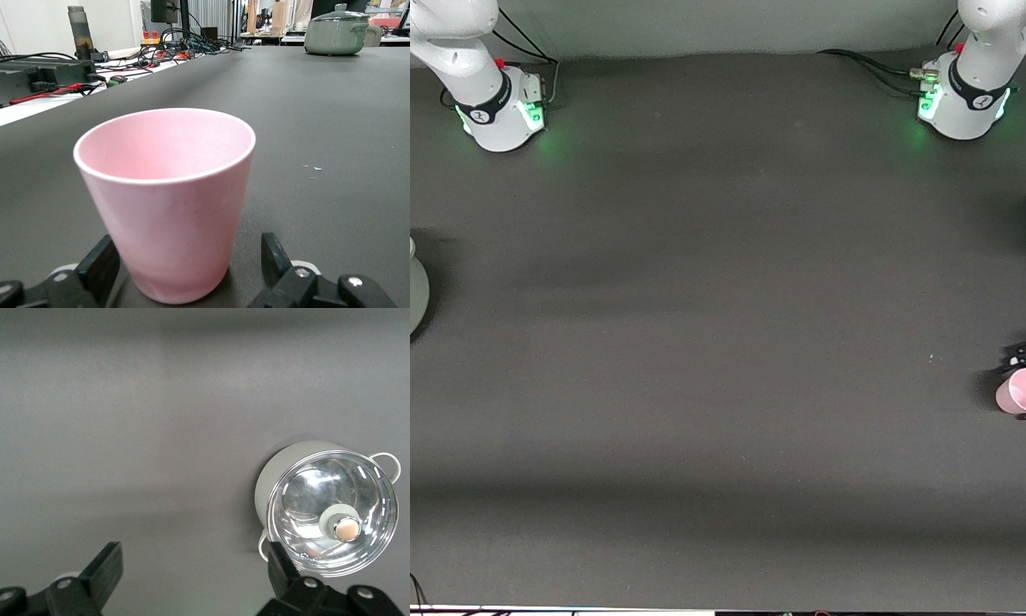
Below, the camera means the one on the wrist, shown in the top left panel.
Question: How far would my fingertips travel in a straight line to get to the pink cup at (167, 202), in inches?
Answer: about 3.8 inches

